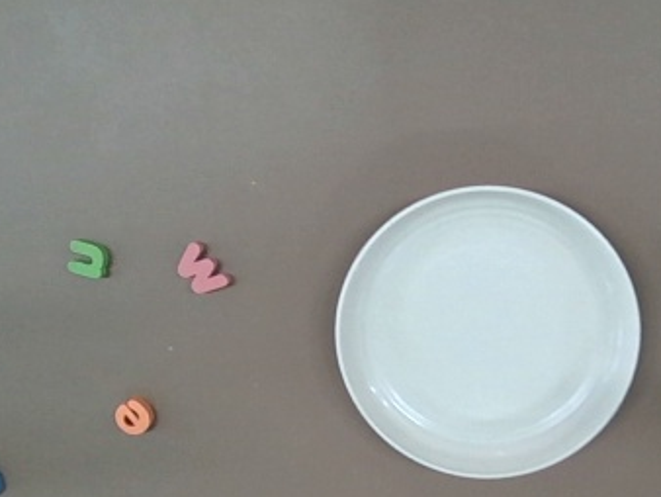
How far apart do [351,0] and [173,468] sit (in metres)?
0.353

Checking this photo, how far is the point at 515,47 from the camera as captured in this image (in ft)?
1.557

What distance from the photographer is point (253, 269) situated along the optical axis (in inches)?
20.98

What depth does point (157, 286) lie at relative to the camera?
1.802 feet

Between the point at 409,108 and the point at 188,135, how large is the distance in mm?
147

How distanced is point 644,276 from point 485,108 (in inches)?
5.96

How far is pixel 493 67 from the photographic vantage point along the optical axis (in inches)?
18.85

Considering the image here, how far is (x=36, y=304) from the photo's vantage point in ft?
1.871

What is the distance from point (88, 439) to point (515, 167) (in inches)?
14.52

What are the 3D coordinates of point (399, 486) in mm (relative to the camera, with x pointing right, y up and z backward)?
(50, -174, -539)

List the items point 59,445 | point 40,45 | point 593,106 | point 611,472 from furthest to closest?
1. point 59,445
2. point 40,45
3. point 611,472
4. point 593,106

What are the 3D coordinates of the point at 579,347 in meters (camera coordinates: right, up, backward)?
(0.167, -0.066, -0.488)

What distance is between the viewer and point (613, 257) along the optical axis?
18.07 inches

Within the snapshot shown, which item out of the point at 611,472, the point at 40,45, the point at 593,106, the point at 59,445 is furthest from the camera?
the point at 59,445

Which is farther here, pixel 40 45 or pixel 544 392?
pixel 40 45

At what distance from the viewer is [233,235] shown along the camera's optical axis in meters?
0.532

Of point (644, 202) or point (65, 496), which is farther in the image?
point (65, 496)

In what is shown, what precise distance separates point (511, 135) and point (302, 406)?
0.778 feet

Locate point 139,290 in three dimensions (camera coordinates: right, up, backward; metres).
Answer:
(-0.131, -0.031, -0.553)

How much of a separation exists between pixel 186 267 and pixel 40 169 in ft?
0.386

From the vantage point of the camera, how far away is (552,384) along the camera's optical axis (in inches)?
19.58

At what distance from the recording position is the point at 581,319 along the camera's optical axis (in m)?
0.486

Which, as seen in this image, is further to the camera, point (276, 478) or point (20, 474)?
point (20, 474)
